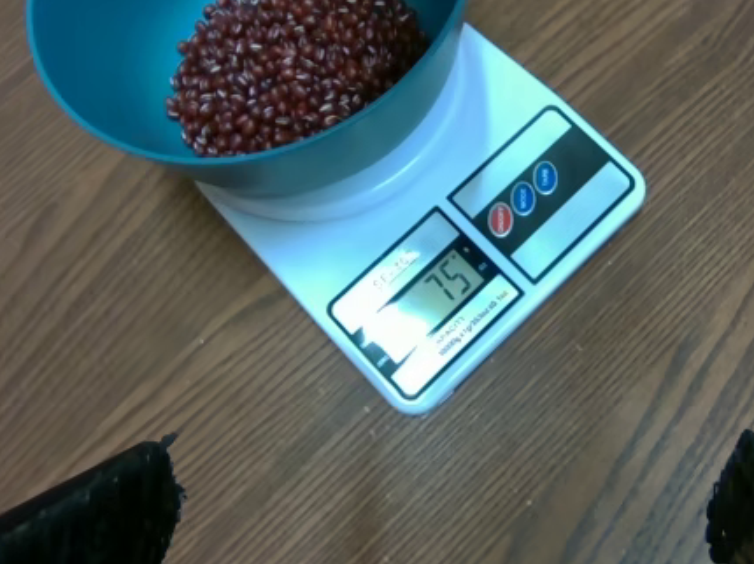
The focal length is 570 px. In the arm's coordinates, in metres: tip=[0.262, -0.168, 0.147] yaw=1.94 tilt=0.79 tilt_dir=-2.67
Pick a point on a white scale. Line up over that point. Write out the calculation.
White scale: at (421, 254)
Spot straight below the gripper: (490, 470)
Error right in the image ≈ -0.029 m
Error up in the image ≈ 0.089 m
Image right, in the arm's axes = (cos(yaw), sin(yaw)) = (cos(1.94), sin(1.94)) = (-0.361, 0.933)
Image up, in the arm's axes = (-sin(yaw), cos(yaw)) = (-0.933, -0.361)
Move = error right × image right + error up × image up = -0.029 × (-0.361, 0.933) + 0.089 × (-0.933, -0.361) = (-0.073, -0.059) m
New position = tip + move = (0.262, -0.168) + (-0.073, -0.059) = (0.189, -0.227) m
Distance to move = √((-0.073)² + (-0.059)²) = 0.094 m
Already lined up (within 0.02 m)? 0.094 ≥ 0.02, so no
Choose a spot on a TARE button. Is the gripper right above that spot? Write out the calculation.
TARE button: at (521, 191)
Spot straight below the gripper: (490, 470)
Error right in the image ≈ 0.016 m
Error up in the image ≈ 0.119 m
Image right, in the arm's axes = (cos(yaw), sin(yaw)) = (cos(1.94), sin(1.94)) = (-0.361, 0.933)
Image up, in the arm's axes = (-sin(yaw), cos(yaw)) = (-0.933, -0.361)
Move = error right × image right + error up × image up = 0.016 × (-0.361, 0.933) + 0.119 × (-0.933, -0.361) = (-0.117, -0.028) m
New position = tip + move = (0.262, -0.168) + (-0.117, -0.028) = (0.145, -0.196) m
Distance to move = √((-0.117)² + (-0.028)²) = 0.120 m
Lined up (within 0.02 m)? 0.120 ≥ 0.02, so no
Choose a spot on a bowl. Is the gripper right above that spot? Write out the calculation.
Bowl: at (113, 7)
Spot straight below the gripper: (490, 470)
Error right in the image ≈ -0.154 m
Error up in the image ≈ 0.183 m
Image right, in the arm's axes = (cos(yaw), sin(yaw)) = (cos(1.94), sin(1.94)) = (-0.361, 0.933)
Image up, in the arm's axes = (-sin(yaw), cos(yaw)) = (-0.933, -0.361)
Move = error right × image right + error up × image up = -0.154 × (-0.361, 0.933) + 0.183 × (-0.933, -0.361) = (-0.115, -0.210) m
New position = tip + move = (0.262, -0.168) + (-0.115, -0.210) = (0.147, -0.378) m
Distance to move = √((-0.115)² + (-0.210)²) = 0.239 m
Lined up (within 0.02 m)? 0.239 ≥ 0.02, so no
